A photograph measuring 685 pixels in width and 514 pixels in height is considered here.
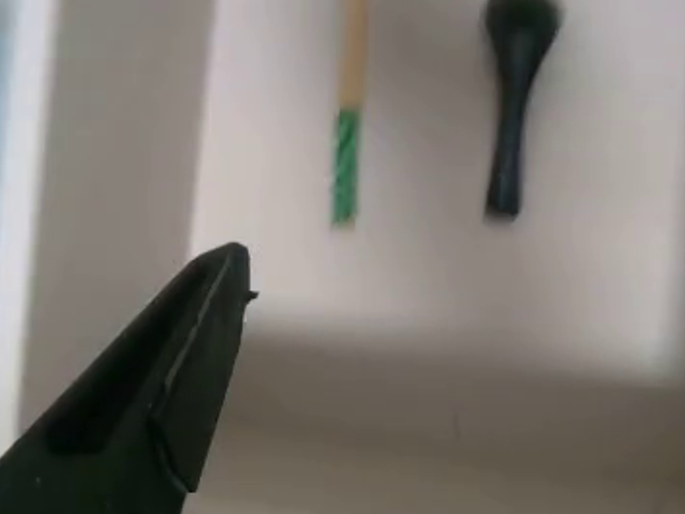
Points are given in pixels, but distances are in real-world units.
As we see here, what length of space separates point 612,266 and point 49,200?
0.298 m

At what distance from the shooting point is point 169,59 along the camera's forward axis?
376 millimetres

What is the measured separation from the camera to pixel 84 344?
1.083 ft

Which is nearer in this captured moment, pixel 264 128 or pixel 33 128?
pixel 33 128

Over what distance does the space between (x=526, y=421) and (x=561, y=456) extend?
0.100 ft

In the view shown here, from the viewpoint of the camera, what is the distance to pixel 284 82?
0.408 meters

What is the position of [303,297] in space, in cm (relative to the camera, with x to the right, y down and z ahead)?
(-2.3, 2.6, 40.5)

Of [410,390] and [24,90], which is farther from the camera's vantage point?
[410,390]

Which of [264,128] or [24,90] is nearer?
[24,90]

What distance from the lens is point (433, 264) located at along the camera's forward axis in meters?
0.391

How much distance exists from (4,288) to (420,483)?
21.5cm

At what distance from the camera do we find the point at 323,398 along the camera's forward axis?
1.313 feet

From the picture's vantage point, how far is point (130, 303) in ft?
1.194

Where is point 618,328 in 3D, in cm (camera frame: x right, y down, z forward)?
(16.7, 4.3, 36.4)

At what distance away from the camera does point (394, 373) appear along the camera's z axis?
0.392 metres

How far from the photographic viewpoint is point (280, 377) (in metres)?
0.404

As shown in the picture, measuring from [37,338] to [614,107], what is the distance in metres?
0.329

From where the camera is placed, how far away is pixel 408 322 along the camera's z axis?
39.2 cm

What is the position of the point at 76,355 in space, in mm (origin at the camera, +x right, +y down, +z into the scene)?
(-125, 48, 324)

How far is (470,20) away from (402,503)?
28.3cm

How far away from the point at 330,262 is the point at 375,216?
0.040 metres
